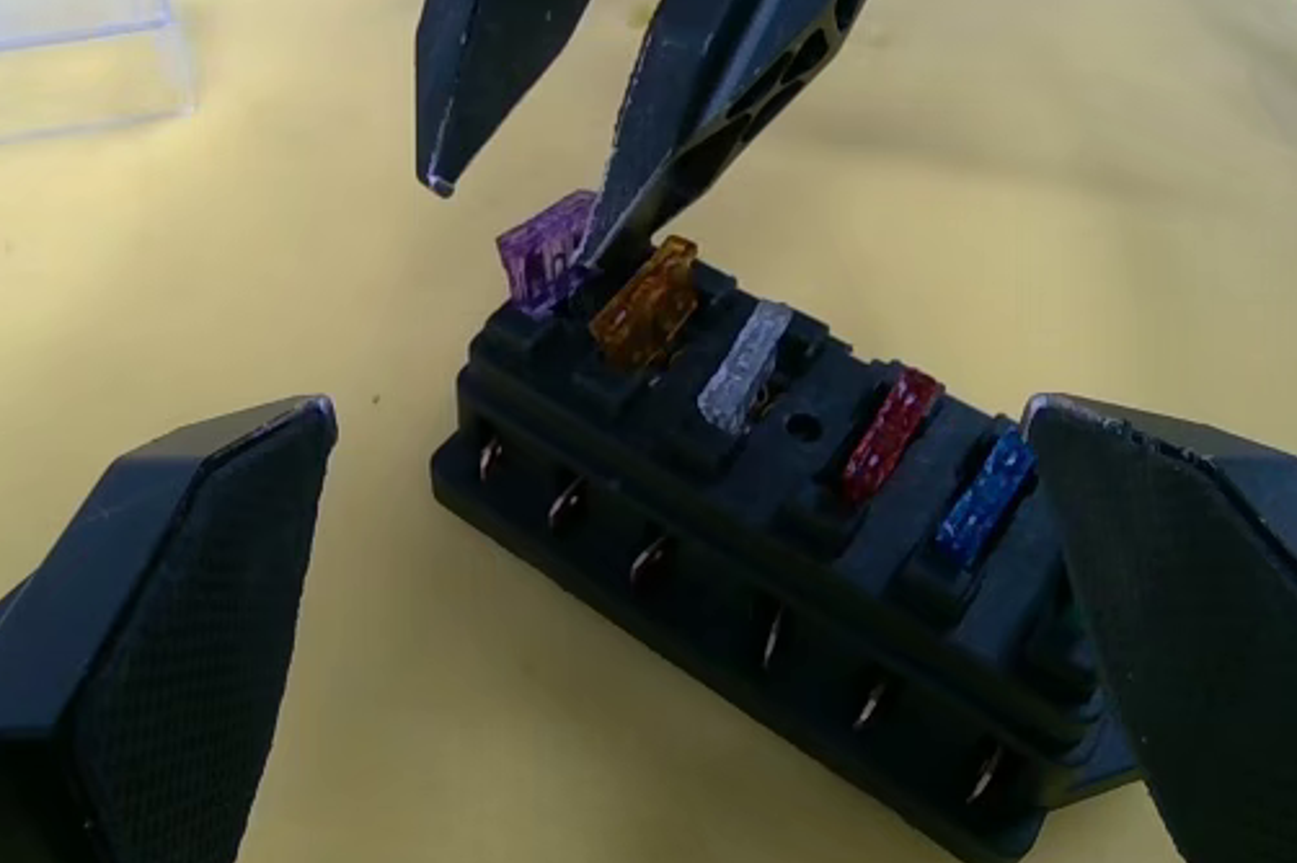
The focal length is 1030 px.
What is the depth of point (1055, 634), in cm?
11.0
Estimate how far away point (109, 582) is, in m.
0.064
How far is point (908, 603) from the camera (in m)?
0.116
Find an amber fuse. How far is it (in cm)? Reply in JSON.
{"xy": [644, 301], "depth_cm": 13.2}
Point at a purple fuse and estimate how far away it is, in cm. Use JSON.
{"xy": [543, 254], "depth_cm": 14.0}
